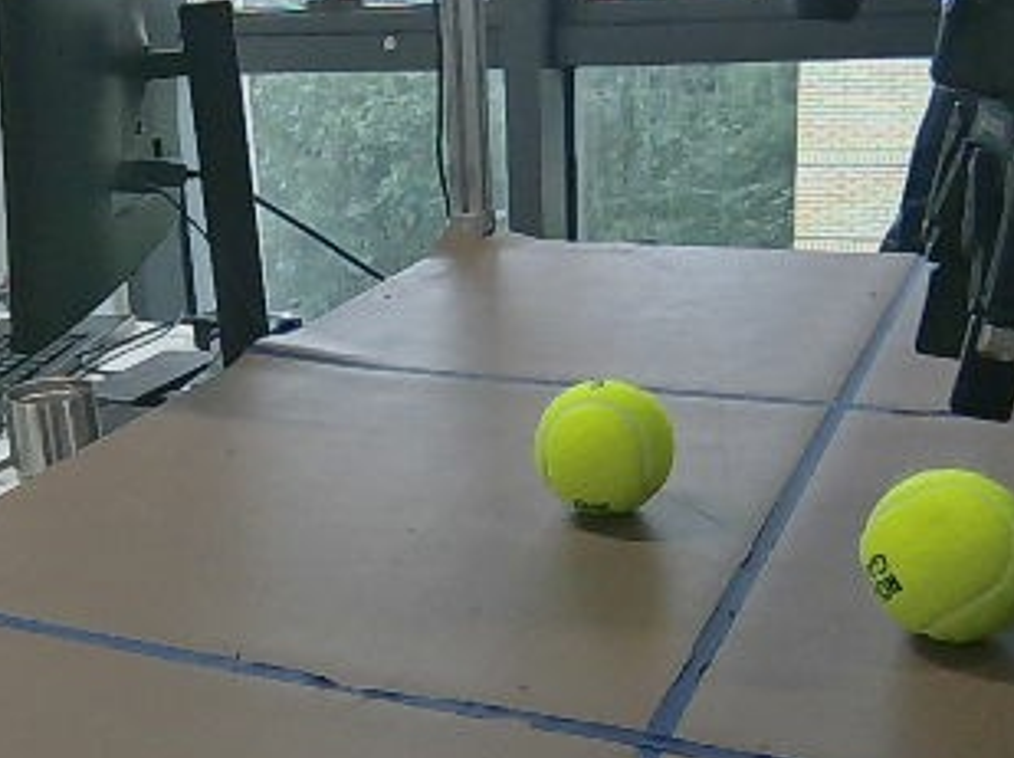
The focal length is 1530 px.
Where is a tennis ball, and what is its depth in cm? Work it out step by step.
Position in the image: (953, 552)
Opposite edges: (951, 470), (951, 641)
Size in pixels = 641 − 470 = 171 px
Actual size ≈ 6.7 cm
Distance from the camera = focal length × actual size ÷ size in pixels = 1530 × 6.7 ÷ 171 = 59.9 cm
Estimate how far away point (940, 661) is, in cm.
59.8
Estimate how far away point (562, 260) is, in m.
1.307
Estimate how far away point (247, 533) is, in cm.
76.8
